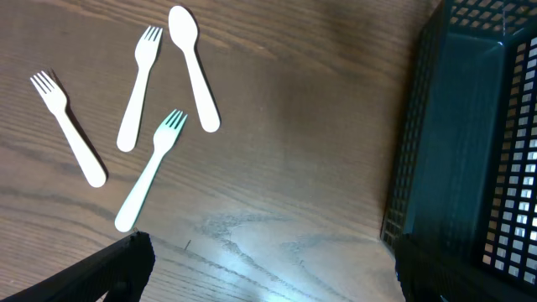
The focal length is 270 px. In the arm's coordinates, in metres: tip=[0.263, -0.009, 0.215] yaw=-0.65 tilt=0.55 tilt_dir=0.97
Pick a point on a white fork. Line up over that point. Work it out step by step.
White fork: pixel (51, 92)
Going straight down, the gripper lands at: (274, 197)
Error right in the image ≈ -0.281 m
Error up in the image ≈ 0.128 m
Image right, in the arm's axes = (cos(yaw), sin(yaw)) = (cos(-0.65), sin(-0.65)) = (0.796, -0.605)
Image up, in the arm's axes = (-sin(yaw), cos(yaw)) = (0.605, 0.796)
Move = error right × image right + error up × image up = -0.281 × (0.796, -0.605) + 0.128 × (0.605, 0.796) = (-0.146, 0.272) m
Goal = tip + move = (0.263, -0.009) + (-0.146, 0.272) = (0.117, 0.263) m
Distance to move = √((-0.146)² + 0.272²) = 0.309 m
Already lined up (within 0.02 m)? 0.309 ≥ 0.02, so no
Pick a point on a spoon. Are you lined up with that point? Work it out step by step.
Spoon: pixel (183, 26)
Going straight down, the gripper lands at: (274, 197)
Error right in the image ≈ -0.114 m
Error up in the image ≈ 0.209 m
Image right, in the arm's axes = (cos(yaw), sin(yaw)) = (cos(-0.65), sin(-0.65)) = (0.796, -0.605)
Image up, in the arm's axes = (-sin(yaw), cos(yaw)) = (0.605, 0.796)
Move = error right × image right + error up × image up = -0.114 × (0.796, -0.605) + 0.209 × (0.605, 0.796) = (0.036, 0.235) m
Goal = tip + move = (0.263, -0.009) + (0.036, 0.235) = (0.299, 0.226) m
Distance to move = √(0.036² + 0.235²) = 0.238 m
Lined up (within 0.02 m)? 0.238 ≥ 0.02, so no
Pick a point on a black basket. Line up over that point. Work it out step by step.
Black basket: pixel (463, 191)
Going straight down, the gripper lands at: (274, 197)
Error right in the image ≈ 0.215 m
Error up in the image ≈ 0.009 m
Image right, in the arm's axes = (cos(yaw), sin(yaw)) = (cos(-0.65), sin(-0.65)) = (0.796, -0.605)
Image up, in the arm's axes = (-sin(yaw), cos(yaw)) = (0.605, 0.796)
Move = error right × image right + error up × image up = 0.215 × (0.796, -0.605) + 0.009 × (0.605, 0.796) = (0.177, -0.123) m
Goal = tip + move = (0.263, -0.009) + (0.177, -0.123) = (0.440, -0.132) m
Distance to move = √(0.177² + (-0.123)²) = 0.216 m
Already lined up (within 0.02 m)? 0.216 ≥ 0.02, so no
